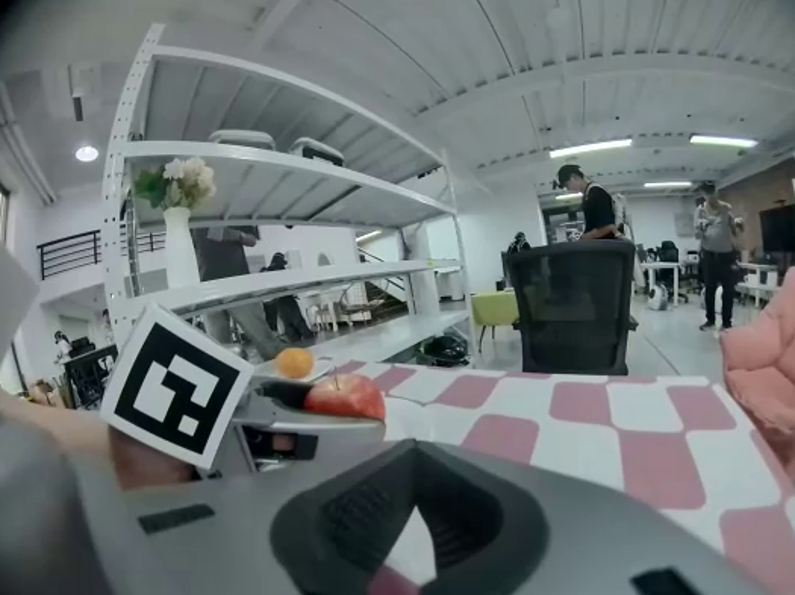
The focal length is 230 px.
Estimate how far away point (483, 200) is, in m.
4.561
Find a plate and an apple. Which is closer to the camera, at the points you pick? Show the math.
Plate: pixel (408, 420), depth ≈ 25.7 cm
Apple: pixel (347, 394), depth ≈ 19.0 cm
Compare the depths: 19.0 < 25.7
Closer to the camera: apple
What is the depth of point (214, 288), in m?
0.467
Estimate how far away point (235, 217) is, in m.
0.891
